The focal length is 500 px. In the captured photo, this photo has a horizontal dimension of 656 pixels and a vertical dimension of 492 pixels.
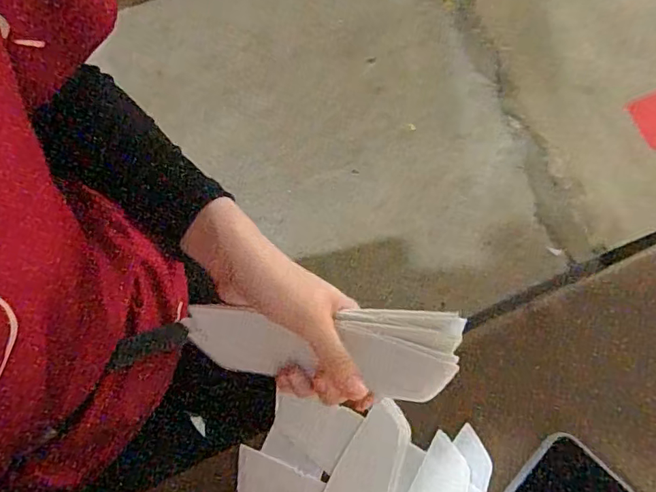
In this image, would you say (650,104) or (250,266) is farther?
(650,104)

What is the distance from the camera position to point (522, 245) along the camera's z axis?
1.148 meters

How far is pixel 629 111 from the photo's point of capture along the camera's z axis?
51.50 inches

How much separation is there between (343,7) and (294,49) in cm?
18.5

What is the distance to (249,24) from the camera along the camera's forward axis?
1.398 m

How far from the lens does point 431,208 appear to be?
1.216 meters

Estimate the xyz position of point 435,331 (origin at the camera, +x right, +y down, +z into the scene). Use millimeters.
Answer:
(64, 51, 299)

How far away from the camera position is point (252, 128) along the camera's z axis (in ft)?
4.290

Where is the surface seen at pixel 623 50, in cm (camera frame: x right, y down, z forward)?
(79.5, -52.6, 134.7)

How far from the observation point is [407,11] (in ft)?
4.471

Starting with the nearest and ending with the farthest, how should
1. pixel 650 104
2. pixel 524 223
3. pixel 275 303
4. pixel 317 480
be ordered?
1. pixel 275 303
2. pixel 317 480
3. pixel 524 223
4. pixel 650 104

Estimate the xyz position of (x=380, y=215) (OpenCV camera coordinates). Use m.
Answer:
(0.127, -0.076, 1.222)

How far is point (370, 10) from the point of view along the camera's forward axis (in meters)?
1.396

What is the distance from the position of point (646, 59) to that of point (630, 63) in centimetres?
4.3

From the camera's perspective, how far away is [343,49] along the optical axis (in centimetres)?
140.2

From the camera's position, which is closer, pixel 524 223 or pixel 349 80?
pixel 524 223

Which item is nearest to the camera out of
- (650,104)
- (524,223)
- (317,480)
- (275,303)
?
(275,303)

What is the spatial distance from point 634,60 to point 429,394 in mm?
1402

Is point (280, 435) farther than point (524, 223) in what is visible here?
No

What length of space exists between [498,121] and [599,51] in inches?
14.35

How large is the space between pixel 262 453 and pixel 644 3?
61.63 inches

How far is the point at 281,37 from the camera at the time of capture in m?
1.407

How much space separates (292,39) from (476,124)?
22.20 inches
